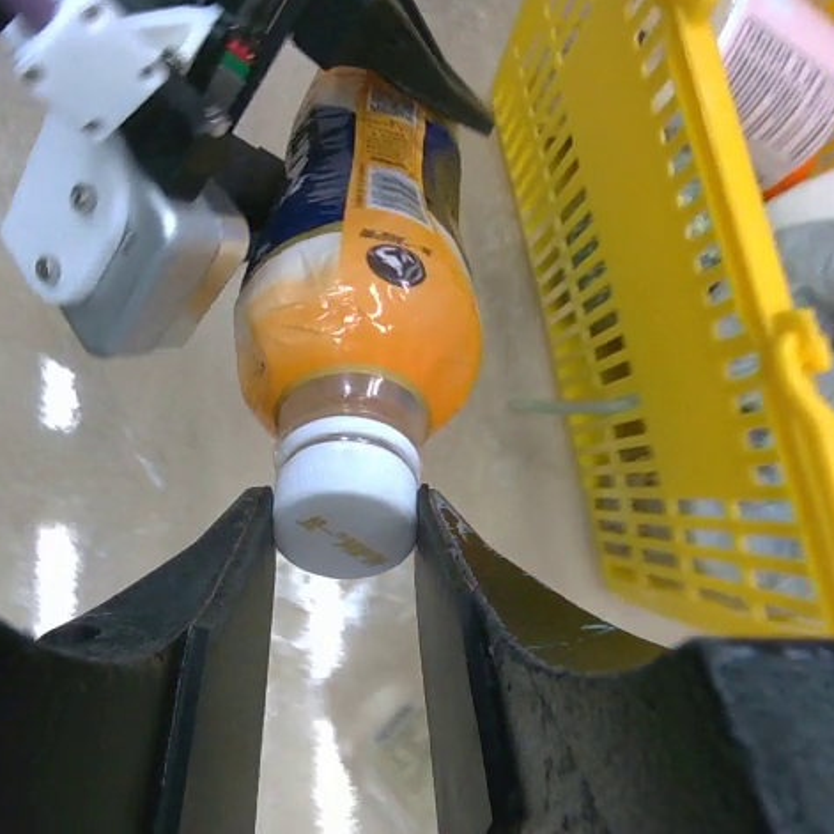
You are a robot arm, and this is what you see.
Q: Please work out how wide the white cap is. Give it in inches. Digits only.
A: 1.1
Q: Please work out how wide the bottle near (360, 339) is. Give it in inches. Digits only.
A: 2.4
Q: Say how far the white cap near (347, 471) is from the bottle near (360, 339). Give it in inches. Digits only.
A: 1.3
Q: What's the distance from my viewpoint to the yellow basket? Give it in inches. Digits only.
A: 12.3
